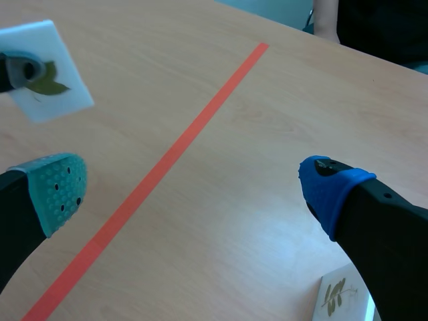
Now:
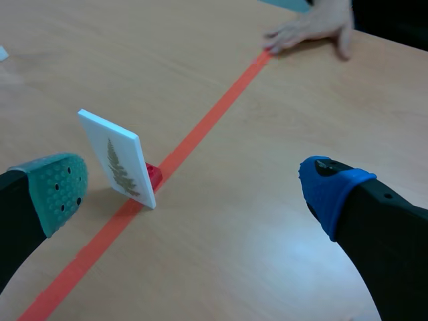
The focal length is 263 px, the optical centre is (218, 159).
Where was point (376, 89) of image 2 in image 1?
[345, 93]
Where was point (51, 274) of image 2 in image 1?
[69, 255]
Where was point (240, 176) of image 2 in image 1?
[230, 168]
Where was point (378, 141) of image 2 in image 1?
[346, 138]
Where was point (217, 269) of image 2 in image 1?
[213, 246]
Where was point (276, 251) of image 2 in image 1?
[262, 231]
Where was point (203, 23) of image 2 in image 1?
[192, 29]
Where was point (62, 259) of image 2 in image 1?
[78, 242]
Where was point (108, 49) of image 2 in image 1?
[104, 52]
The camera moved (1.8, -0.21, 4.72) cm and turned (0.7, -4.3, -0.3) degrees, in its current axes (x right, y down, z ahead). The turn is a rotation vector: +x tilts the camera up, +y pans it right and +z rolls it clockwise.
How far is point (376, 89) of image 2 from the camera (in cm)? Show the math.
Same point in image 1: (345, 93)
Lens distortion: small
Corrected for the turn = (345, 93) rotated by (-0.7, 4.3, 0.3) degrees = (370, 95)
Shift in x = 370 - 376 = -6 px, too small to triangulate
Depth by eye ~ 40.6 cm
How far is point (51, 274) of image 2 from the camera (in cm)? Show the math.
Same point in image 1: (69, 255)
Lens distortion: small
Corrected for the turn = (69, 255) rotated by (-0.7, 4.3, 0.3) degrees = (93, 254)
Shift in x = 93 - 51 = 42 px
Pixels from centre = 93 - 218 = -125 px
Depth = (focal length * move right - pixels from centre * move ahead) / shift = (263 * 1.8 - (-125) * 4.72) / 42 = (473.4 - (-590)) / 42 = 1063.4 / 42 = 25.3 cm
